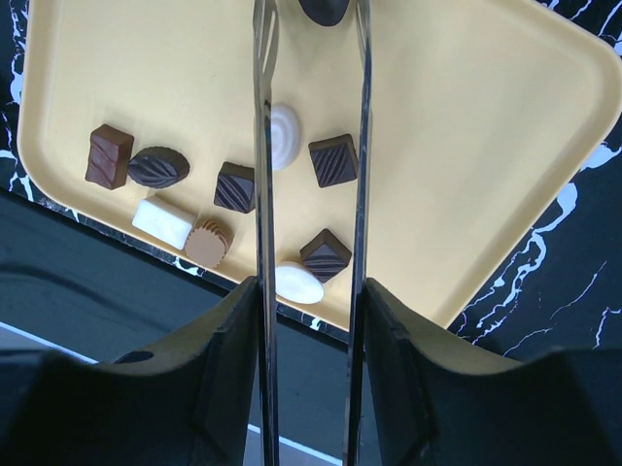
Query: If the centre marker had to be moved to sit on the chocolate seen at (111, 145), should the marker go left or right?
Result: left
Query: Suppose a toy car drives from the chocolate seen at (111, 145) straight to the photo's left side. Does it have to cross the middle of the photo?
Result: no
